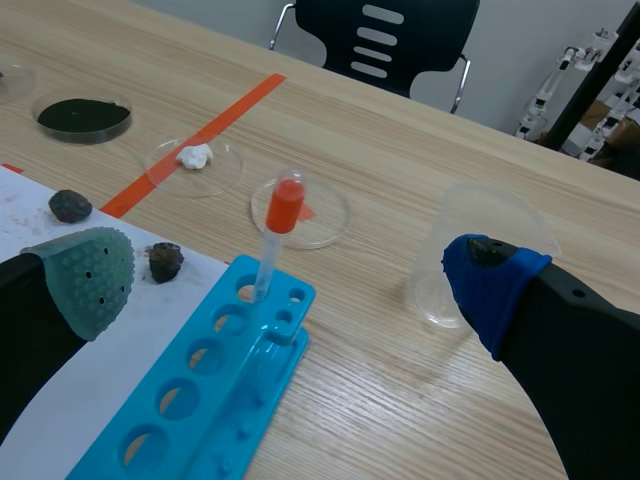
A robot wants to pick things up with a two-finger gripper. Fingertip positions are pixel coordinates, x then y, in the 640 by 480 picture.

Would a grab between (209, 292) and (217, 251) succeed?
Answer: No

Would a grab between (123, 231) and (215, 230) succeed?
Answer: No

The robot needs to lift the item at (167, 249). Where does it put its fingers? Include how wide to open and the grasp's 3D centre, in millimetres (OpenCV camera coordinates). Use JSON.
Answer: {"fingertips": [[135, 272], [198, 261]], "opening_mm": 45, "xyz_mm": [-118, 22, 292]}

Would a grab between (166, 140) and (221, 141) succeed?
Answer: No

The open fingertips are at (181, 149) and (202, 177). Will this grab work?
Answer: Yes

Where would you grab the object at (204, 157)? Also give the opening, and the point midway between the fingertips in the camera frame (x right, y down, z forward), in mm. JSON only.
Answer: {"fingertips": [[166, 161], [224, 160]], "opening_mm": 54, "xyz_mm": [-127, -75, 380]}

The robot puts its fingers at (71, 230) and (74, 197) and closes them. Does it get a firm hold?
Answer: Yes

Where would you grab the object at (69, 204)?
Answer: [[40, 219], [103, 202]]

